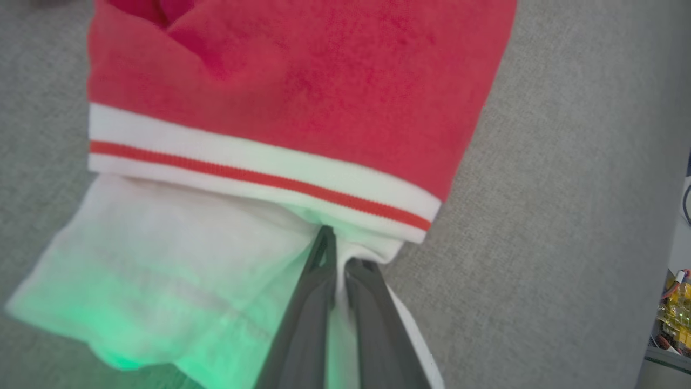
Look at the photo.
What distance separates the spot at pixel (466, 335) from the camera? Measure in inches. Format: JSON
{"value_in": 3.9}
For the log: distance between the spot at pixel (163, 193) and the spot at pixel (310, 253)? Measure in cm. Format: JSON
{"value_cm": 5.0}
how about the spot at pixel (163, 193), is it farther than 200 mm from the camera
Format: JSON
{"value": false}
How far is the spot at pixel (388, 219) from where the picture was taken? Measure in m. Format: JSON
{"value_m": 0.087}
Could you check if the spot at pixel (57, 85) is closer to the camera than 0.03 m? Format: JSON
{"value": false}
